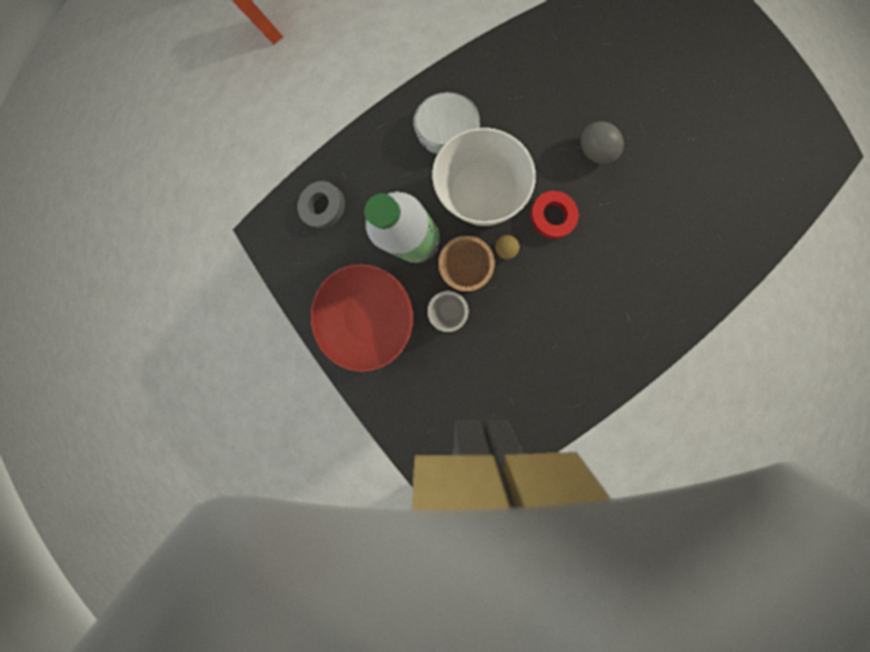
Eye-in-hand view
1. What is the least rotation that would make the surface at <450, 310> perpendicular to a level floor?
roughly 90°
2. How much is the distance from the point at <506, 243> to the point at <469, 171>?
roughly 11.2 centimetres
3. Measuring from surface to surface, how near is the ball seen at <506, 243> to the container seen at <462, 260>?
roughly 0.9 centimetres
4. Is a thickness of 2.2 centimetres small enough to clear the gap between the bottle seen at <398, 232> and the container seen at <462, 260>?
no
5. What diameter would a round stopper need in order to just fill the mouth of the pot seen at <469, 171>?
roughly 10.9 centimetres
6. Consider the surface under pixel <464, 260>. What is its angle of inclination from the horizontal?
roughly 0°
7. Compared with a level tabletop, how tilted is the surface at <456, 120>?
roughly 0°
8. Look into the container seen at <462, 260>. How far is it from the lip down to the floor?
roughly 4.7 centimetres
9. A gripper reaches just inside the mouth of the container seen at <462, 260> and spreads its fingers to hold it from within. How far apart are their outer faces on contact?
roughly 5.5 centimetres
